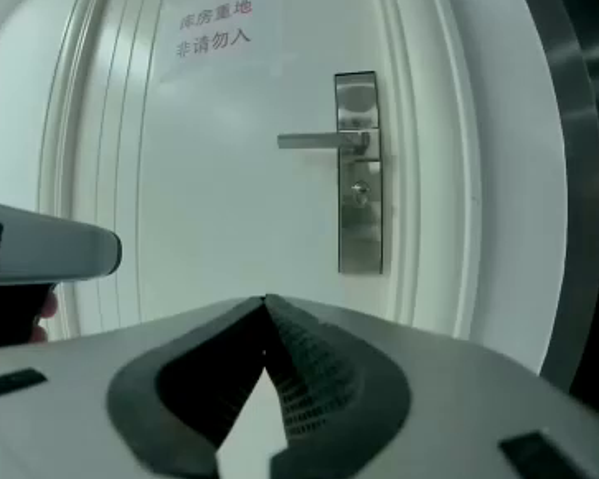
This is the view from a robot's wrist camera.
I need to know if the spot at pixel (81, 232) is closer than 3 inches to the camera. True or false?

false

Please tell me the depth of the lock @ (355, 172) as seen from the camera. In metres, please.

0.369 metres

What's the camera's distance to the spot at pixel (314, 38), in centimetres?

35.7 centimetres

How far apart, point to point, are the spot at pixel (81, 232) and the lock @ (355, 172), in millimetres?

349 millimetres

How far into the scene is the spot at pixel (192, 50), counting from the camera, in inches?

15.7 inches

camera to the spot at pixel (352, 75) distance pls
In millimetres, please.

355 millimetres

